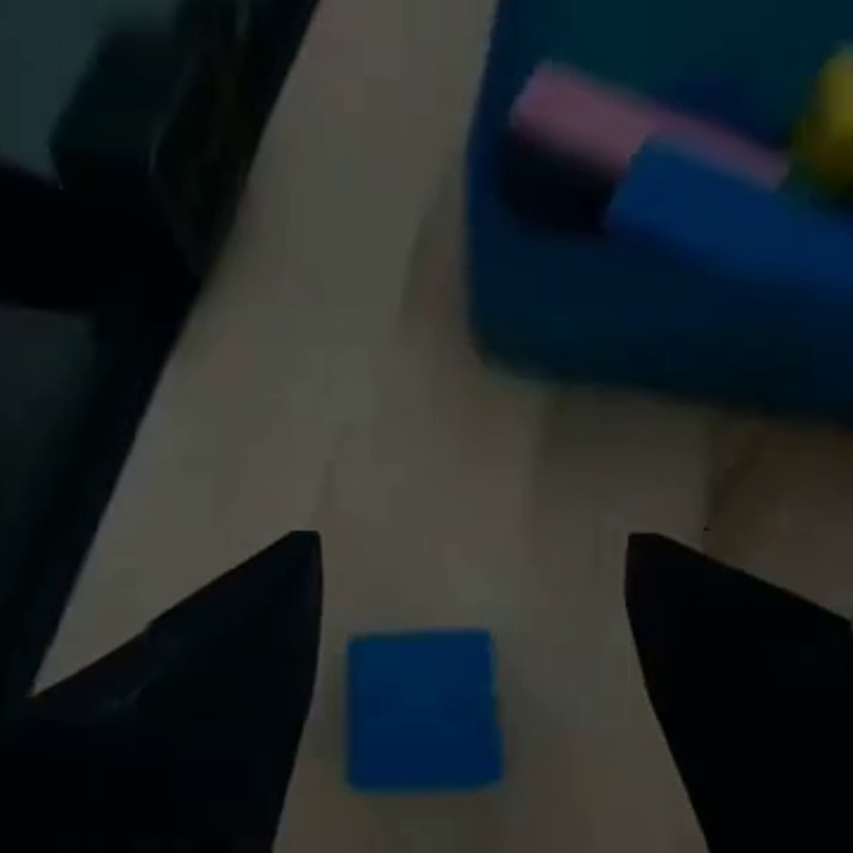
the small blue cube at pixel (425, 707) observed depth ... 5.9 inches
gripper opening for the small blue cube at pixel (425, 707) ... 1.1 inches
